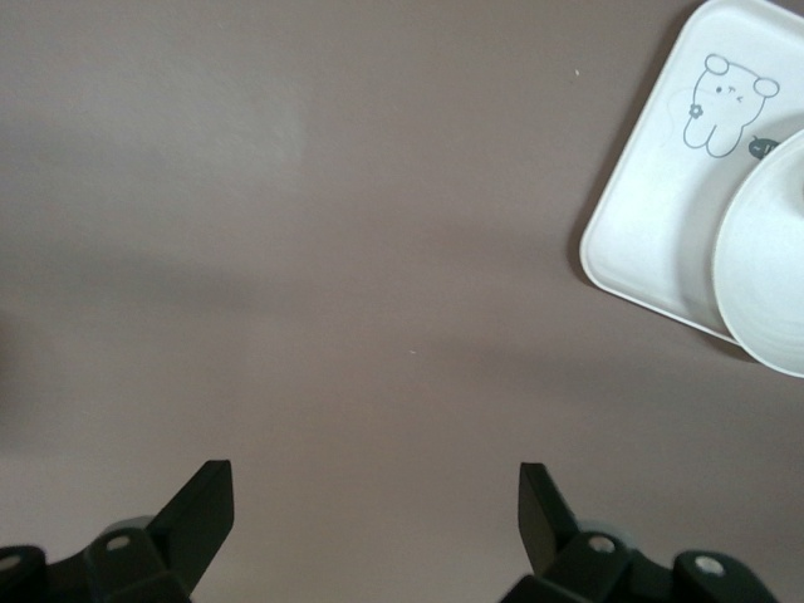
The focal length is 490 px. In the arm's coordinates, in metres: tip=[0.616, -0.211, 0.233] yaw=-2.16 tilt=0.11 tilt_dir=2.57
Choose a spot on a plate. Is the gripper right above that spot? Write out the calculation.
Plate: at (758, 266)
Where the gripper would land: (392, 325)
Offset right in the image: about 0.290 m
Offset up in the image: about 0.045 m
Image right, in the arm's axes = (cos(yaw), sin(yaw)) = (cos(-2.16), sin(-2.16)) = (-0.556, -0.831)
Image up, in the arm's axes = (-sin(yaw), cos(yaw)) = (0.831, -0.556)
Move = offset right * image right + offset up * image up = 0.290 * (-0.556, -0.831) + 0.045 * (0.831, -0.556) = (-0.124, -0.266) m
New position = tip + move = (0.616, -0.211) + (-0.124, -0.266) = (0.492, -0.477) m
Length of the move = sqrt((-0.124)^2 + (-0.266)^2) = 0.293 m
Lined up (within 0.02 m)? 0.293 >= 0.02, so no
